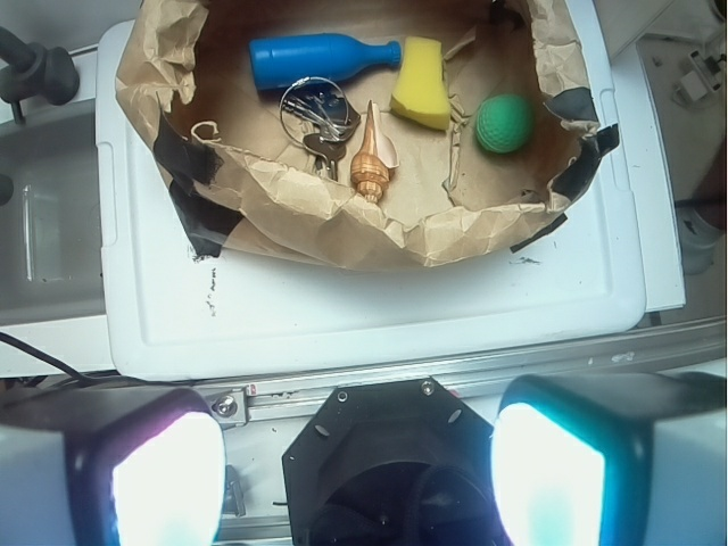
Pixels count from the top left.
Question: What's the distance from my viewpoint to the point at x=259, y=172 (inches)? Leave out the unit.
Answer: 6.6

Question: Please compute the straight-line distance between the point at x=553, y=101 and the point at x=430, y=279. I need it in inches. Leave out the unit.
Answer: 5.5

Question: What distance is the point at x=440, y=46 from the camera at (inches)? Leave out the unit.
Answer: 10.6

Question: I want to know how far the point at x=216, y=256 is from the camera. I need it in inches. Leave out the unit.
Answer: 11.1

Question: What depth would a depth sensor at the camera report for the point at x=553, y=101 (inches)? Leave out the unit.
Answer: 7.3

Question: Would you say the point at x=164, y=229 lies more than 5.2 inches from where the camera is?
Answer: Yep

Question: Can you tell how far the point at x=430, y=279 is from the camera (inches)? Leave out the unit.
Answer: 11.0

Question: Find the distance between the point at x=278, y=270 and the camera. I need it in inches. Leave out the unit.
Answer: 11.1

